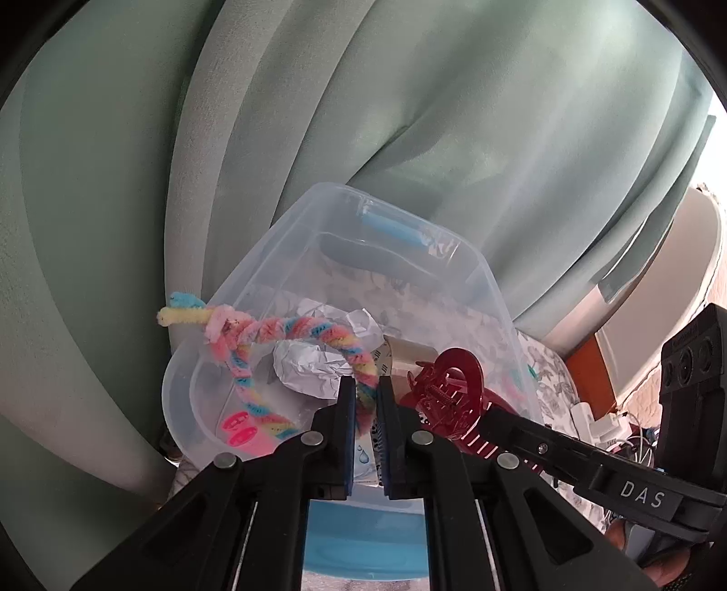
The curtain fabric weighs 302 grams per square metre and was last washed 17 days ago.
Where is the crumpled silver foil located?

Inside the translucent plastic bin

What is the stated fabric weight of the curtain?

302 grams per square metre

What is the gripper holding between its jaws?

A twisted, fuzzy pastel strand

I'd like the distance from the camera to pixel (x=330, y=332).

12.5cm, roughly.

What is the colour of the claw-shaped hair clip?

The claw-shaped hair clip is dark red.

